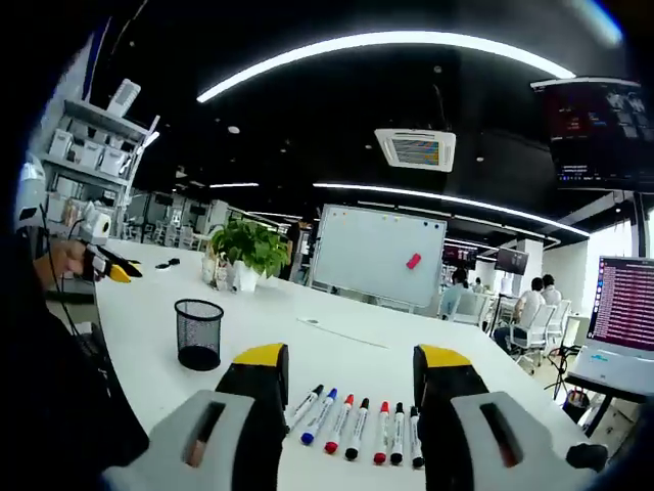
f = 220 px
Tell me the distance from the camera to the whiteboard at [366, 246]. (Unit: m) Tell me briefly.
About 1.531 meters from the camera.

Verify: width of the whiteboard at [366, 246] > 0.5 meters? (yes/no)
Yes.

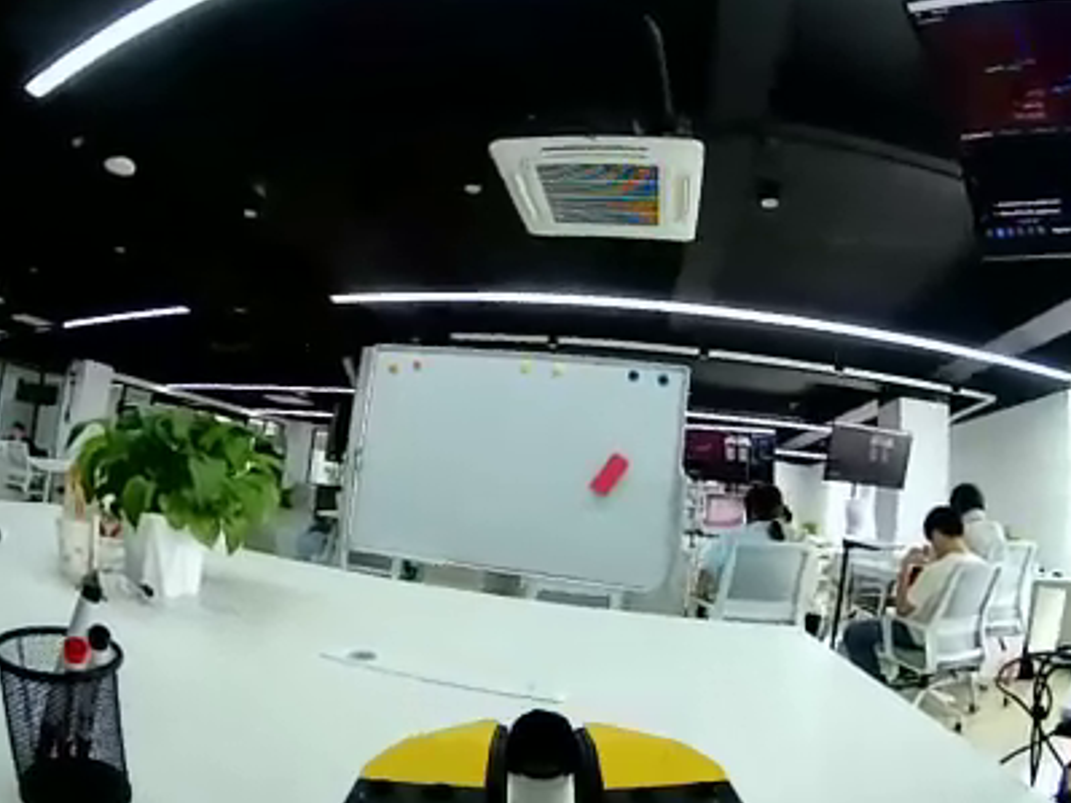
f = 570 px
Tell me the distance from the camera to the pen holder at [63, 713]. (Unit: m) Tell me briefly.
About 0.204 meters from the camera.

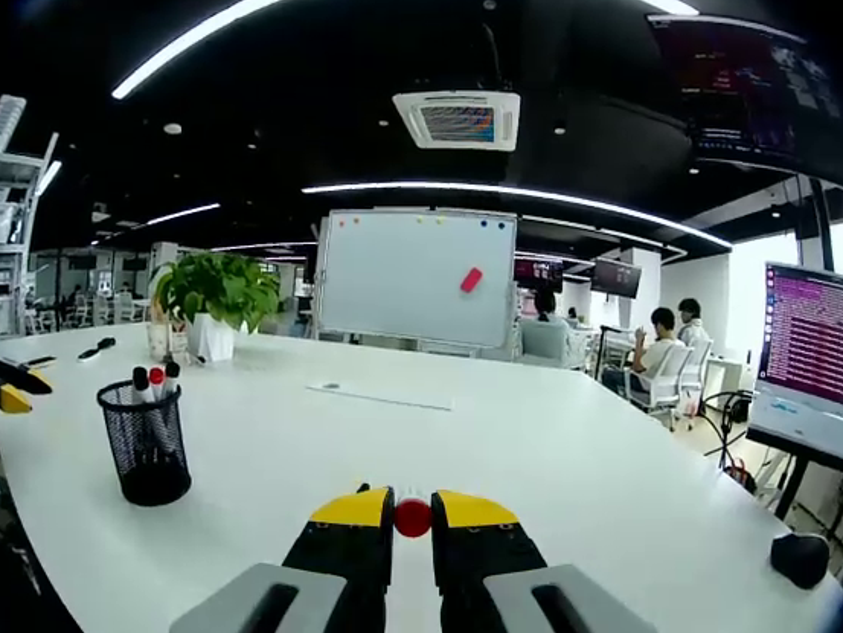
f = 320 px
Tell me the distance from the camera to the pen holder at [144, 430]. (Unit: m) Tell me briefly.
About 0.195 meters from the camera.

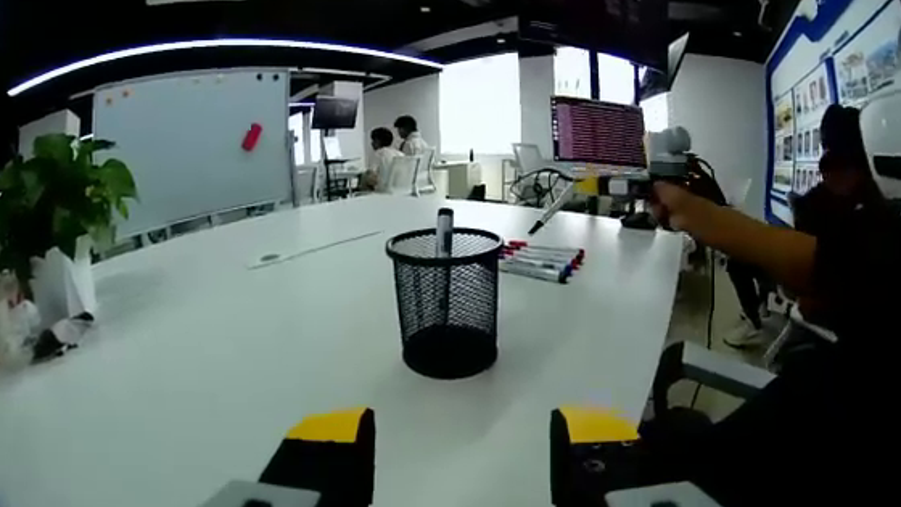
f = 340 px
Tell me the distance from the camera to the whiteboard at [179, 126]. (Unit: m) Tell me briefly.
About 0.903 meters from the camera.

